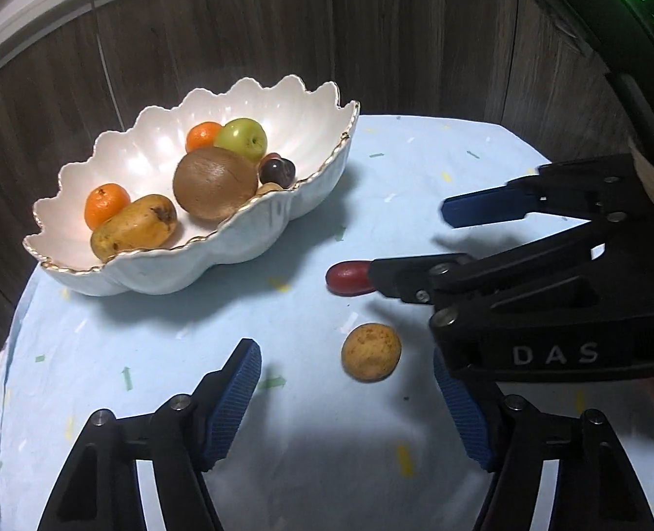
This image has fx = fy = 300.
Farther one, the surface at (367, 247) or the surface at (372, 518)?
The surface at (367, 247).
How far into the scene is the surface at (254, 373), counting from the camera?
Around 4.4 in.
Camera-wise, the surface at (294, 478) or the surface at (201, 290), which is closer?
The surface at (294, 478).
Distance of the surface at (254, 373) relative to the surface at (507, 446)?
Around 3.6 in.
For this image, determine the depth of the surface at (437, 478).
Around 3.8 in.
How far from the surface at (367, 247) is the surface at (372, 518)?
Around 6.1 in.
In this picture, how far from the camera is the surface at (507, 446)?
Around 2.2 in.
